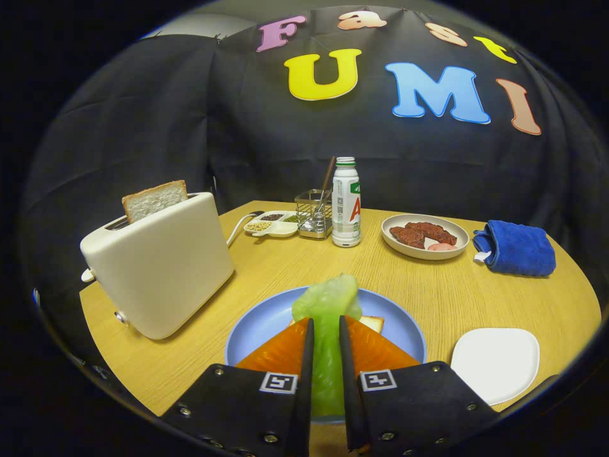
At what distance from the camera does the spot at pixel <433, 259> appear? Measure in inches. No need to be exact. 13
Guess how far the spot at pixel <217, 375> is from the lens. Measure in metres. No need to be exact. 0.06
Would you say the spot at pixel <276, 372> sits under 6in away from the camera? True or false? true
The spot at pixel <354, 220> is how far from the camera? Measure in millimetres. 412
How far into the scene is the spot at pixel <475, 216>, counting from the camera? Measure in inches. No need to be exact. 22
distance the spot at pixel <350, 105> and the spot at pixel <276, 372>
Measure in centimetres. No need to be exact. 82
